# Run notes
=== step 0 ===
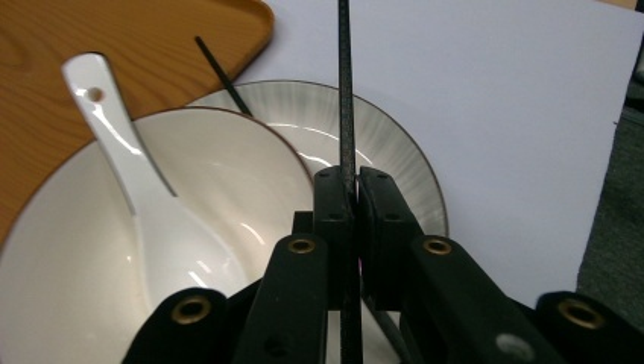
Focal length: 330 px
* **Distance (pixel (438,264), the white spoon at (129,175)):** 4.9 inches
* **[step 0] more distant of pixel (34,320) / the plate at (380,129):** the plate at (380,129)
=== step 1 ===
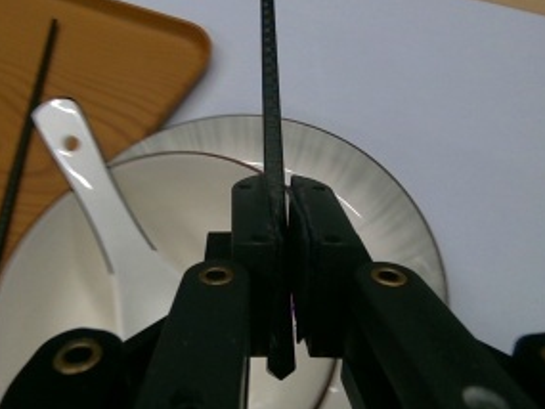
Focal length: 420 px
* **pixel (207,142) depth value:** 8.9 inches
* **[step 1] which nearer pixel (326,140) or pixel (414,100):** pixel (326,140)
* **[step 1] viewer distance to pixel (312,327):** 3.2 inches
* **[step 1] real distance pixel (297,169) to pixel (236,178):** 2.8 inches
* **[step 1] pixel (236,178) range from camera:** 6.3 inches
